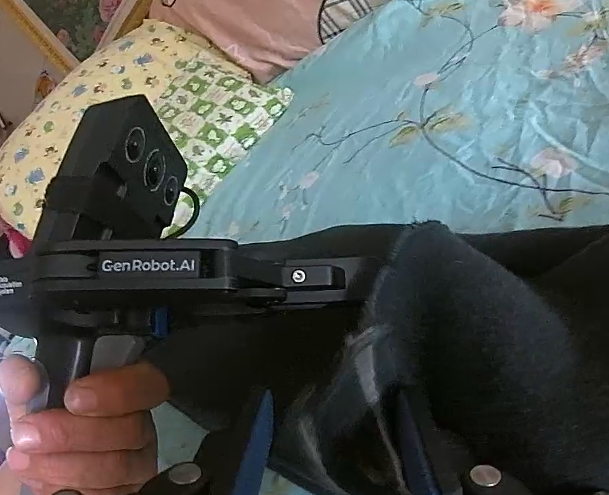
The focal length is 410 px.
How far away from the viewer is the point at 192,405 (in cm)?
26.7

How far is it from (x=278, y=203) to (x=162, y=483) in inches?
15.13

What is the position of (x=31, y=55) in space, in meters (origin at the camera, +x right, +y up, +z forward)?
(-1.302, 0.944, 1.493)

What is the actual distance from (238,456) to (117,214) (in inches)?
5.39

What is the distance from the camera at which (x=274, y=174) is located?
513mm

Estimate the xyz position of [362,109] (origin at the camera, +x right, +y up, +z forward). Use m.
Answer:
(0.066, 0.163, 0.465)

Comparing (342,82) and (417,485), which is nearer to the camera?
(417,485)

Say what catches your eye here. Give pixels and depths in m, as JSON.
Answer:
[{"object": "sheet", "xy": [606, 83], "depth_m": 0.219}, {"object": "yellow patterned pillow", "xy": [78, 89], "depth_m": 0.711}]

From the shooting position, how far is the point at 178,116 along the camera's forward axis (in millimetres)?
673

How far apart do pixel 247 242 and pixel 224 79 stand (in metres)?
0.42

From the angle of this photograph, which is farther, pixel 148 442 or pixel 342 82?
pixel 342 82

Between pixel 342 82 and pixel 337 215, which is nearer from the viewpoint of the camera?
pixel 337 215

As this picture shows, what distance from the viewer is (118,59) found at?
0.74 m

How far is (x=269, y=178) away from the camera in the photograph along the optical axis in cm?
51.6

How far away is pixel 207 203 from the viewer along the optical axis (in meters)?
0.62

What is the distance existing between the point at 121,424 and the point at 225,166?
569 millimetres

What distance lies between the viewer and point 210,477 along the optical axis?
75 mm

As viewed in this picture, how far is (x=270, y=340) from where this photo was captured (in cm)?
25.2
